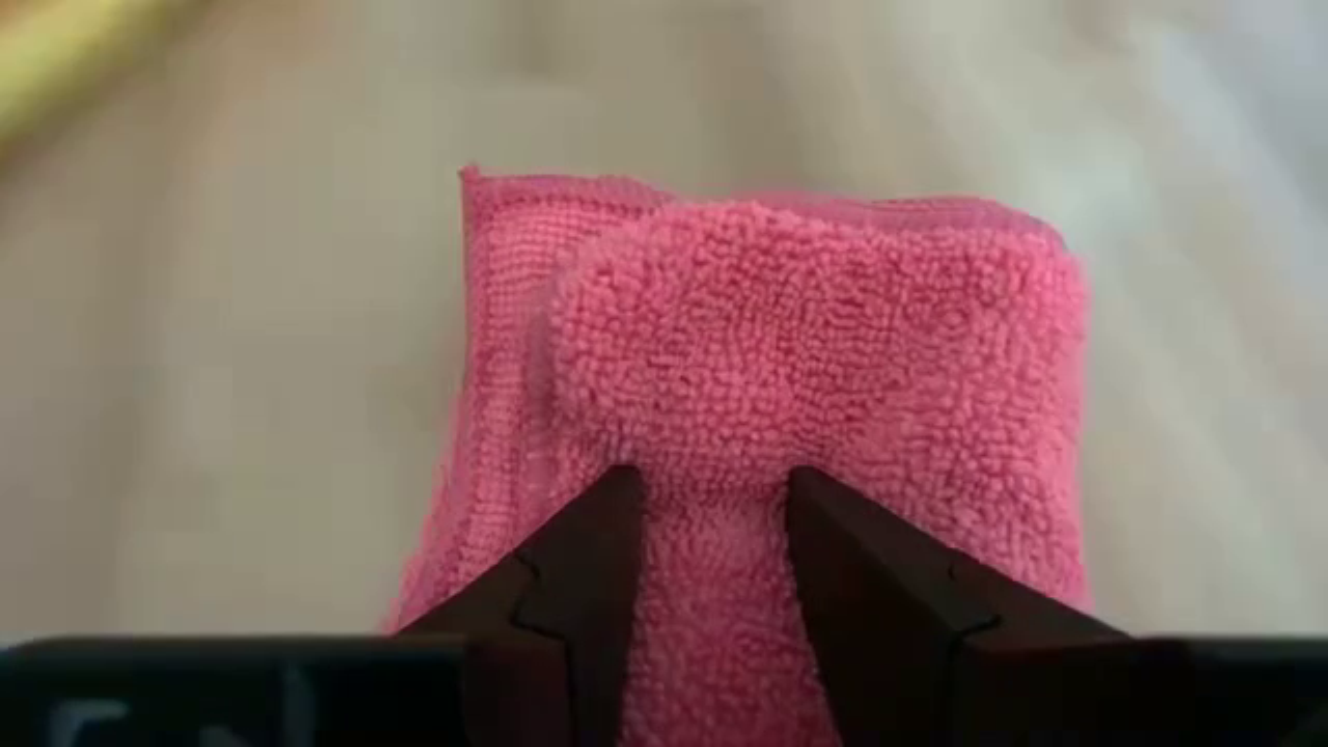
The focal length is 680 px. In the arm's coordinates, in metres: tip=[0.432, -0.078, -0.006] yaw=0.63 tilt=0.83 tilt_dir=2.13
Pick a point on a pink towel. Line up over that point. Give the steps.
Pink towel: at (831, 353)
Where the gripper would land: (728, 491)
Offset right in the image ≈ 0.016 m
Offset up in the image ≈ 0.020 m
Image right, in the arm's axes = (cos(yaw), sin(yaw)) = (cos(0.63), sin(0.63)) = (0.808, 0.589)
Image up, in the arm's axes = (-sin(yaw), cos(yaw)) = (-0.589, 0.808)
Move = offset right × image right + offset up × image up = 0.016 × (0.808, 0.589) + 0.020 × (-0.589, 0.808) = (0.001, 0.026) m
New position = tip + move = (0.432, -0.078) + (0.001, 0.026) = (0.433, -0.052) m
Length of the move = √(0.001² + 0.026²) = 0.026 m
Lined up to begin with (within 0.02 m)? 0.026 ≥ 0.02, so no
